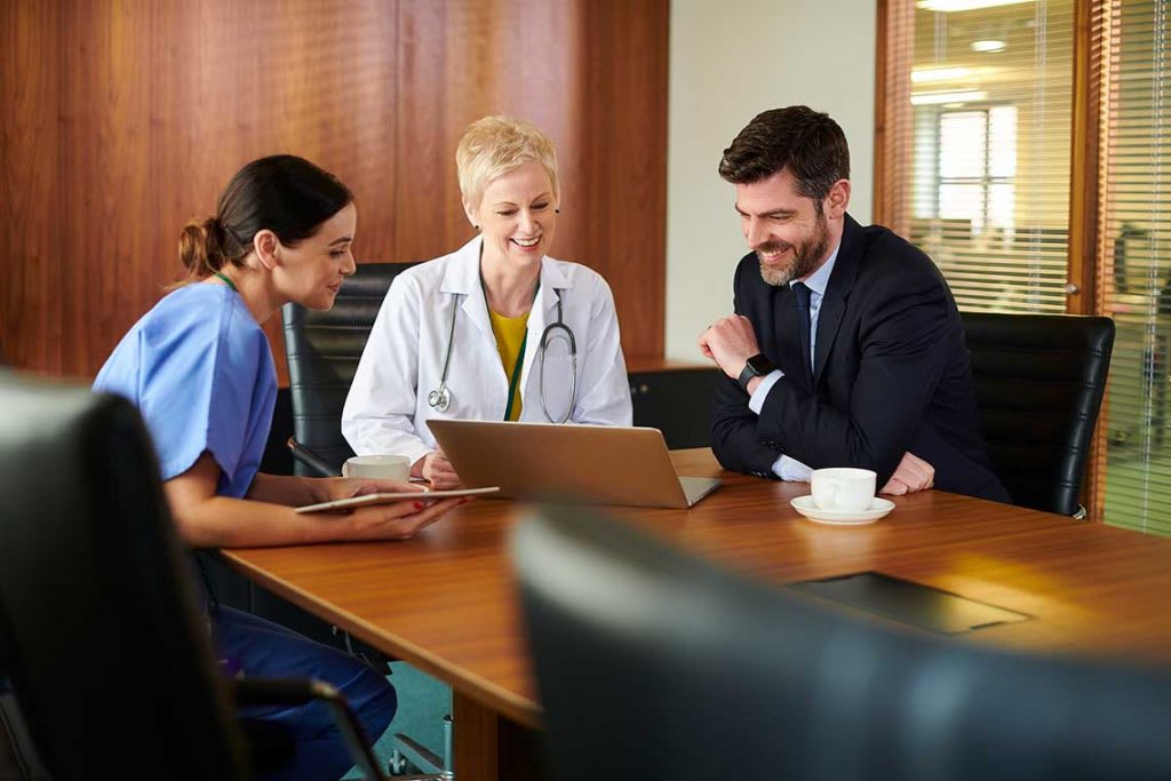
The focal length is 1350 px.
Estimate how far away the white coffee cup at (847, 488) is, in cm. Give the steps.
Opposite edges: (810, 491), (875, 491)
Actual size ≈ 9.9 cm
Size in the image = 875 - 810 = 65 px
Distance from the camera = focal length · actual size / size in the image = 1350 · 9.9 / 65 = 205.6 cm
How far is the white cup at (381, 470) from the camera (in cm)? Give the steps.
Opposite edges: (343, 465), (410, 470)
Actual size ≈ 10.9 cm
Size in the image = √((410 - 343)² + (470 - 465)²) = 67 px
Distance from the camera = focal length · actual size / size in the image = 1350 · 10.9 / 67 = 219.6 cm
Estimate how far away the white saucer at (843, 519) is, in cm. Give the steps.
Opposite edges: (790, 504), (894, 508)
Actual size ≈ 15.8 cm
Size in the image = √((894 - 790)² + (508 - 504)²) = 104 px
Distance from the camera = focal length · actual size / size in the image = 1350 · 15.8 / 104 = 205.1 cm
